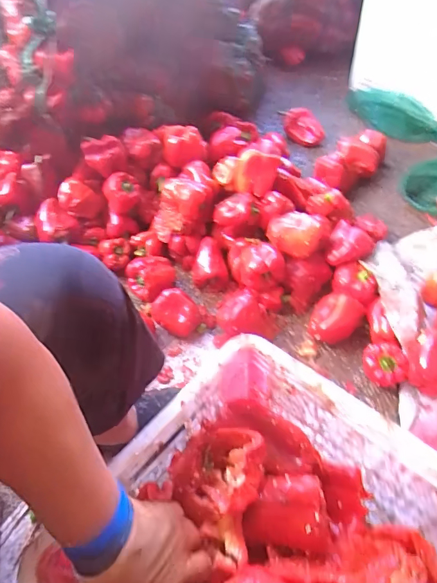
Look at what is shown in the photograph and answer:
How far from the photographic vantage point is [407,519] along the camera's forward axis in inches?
20.93

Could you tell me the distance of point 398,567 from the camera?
1.589ft

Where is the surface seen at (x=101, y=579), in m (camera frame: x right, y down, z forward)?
(-0.107, 0.264, 0.381)

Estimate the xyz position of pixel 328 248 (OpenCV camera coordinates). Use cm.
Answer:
(23.1, -9.1, 87.3)

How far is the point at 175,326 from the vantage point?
0.85 metres

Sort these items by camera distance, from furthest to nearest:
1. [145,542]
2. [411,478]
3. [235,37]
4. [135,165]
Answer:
1. [235,37]
2. [135,165]
3. [411,478]
4. [145,542]

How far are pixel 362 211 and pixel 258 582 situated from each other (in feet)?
3.00

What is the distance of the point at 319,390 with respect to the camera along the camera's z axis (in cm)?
49.0

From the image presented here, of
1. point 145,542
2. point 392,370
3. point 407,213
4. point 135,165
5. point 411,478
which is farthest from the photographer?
point 407,213

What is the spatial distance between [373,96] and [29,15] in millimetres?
997

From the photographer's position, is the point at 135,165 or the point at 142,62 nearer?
the point at 135,165

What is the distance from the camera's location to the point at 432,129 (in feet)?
4.13

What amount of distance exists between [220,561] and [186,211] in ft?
2.20

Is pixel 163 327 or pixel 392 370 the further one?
pixel 163 327

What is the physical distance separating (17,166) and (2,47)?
0.27 m

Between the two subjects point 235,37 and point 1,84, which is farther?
point 235,37

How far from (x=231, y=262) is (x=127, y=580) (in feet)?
2.17

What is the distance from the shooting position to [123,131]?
954mm

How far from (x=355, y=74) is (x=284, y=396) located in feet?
4.63

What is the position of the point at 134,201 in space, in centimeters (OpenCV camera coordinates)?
(-19.4, -20.7, 95.8)

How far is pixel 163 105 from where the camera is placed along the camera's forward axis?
108.4 centimetres

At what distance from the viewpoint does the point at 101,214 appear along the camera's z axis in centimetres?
96.9

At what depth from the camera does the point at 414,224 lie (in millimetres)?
1065
